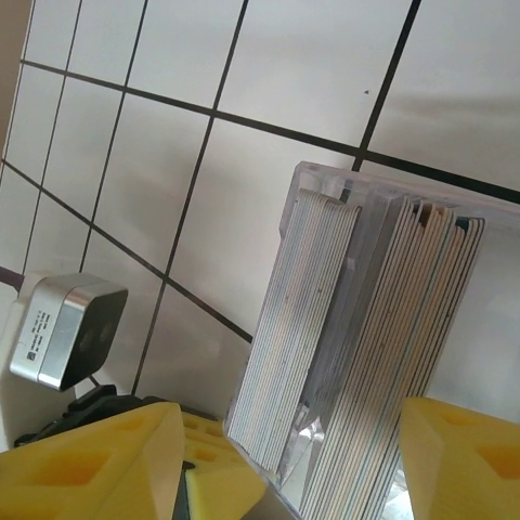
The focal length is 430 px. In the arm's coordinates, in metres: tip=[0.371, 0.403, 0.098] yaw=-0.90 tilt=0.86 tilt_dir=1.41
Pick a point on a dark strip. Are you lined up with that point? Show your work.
Dark strip: pixel (405, 29)
Going straight down, the gripper lands at: (336, 408)
Gap right in the image ≈ 0.002 m
Gap up in the image ≈ 0.135 m
Image right, in the arm's axes = (cos(yaw), sin(yaw)) = (cos(-0.90), sin(-0.90)) = (0.622, -0.783)
Image up, in the arm's axes = (-sin(yaw), cos(yaw)) = (0.783, 0.622)
Move = gap right * image right + gap up * image up = 0.002 * (0.622, -0.783) + 0.135 * (0.783, 0.622) = (0.107, 0.082) m
Target = tip + move = (0.371, 0.403) + (0.107, 0.082) = (0.478, 0.485) m
Distance to move = sqrt(0.107^2 + 0.082^2) = 0.135 m
Lined up (within 0.02 m)? 0.135 >= 0.02, so no
